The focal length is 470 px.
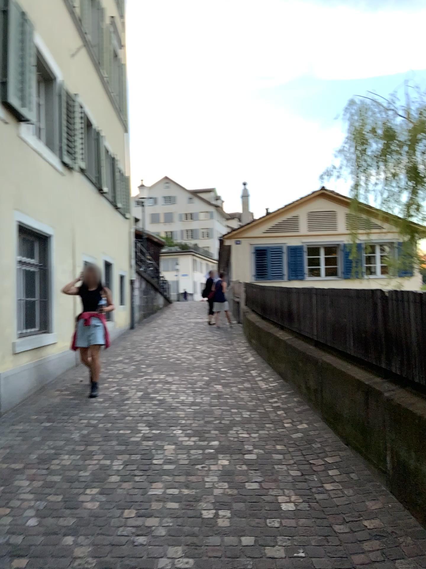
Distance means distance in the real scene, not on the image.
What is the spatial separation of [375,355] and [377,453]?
685 mm

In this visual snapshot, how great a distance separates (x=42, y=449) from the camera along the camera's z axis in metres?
3.98

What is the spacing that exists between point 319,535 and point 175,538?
814 mm

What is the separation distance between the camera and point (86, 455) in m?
3.83

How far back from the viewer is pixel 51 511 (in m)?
2.94

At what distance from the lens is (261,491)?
3.21 m

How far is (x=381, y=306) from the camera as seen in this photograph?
339 cm

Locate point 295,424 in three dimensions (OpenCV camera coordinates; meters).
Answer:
(0.79, 1.39, 4.52)

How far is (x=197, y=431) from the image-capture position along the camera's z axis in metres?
4.41

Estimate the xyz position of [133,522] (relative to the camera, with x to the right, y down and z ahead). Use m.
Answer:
(-0.47, 1.45, 2.82)

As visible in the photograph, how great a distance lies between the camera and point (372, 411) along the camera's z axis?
333 centimetres

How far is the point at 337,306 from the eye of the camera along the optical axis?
4301mm

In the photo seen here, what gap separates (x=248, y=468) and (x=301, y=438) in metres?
0.79

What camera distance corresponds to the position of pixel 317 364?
4746mm

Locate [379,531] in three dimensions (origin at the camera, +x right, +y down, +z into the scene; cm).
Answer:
(95, 144, 271)
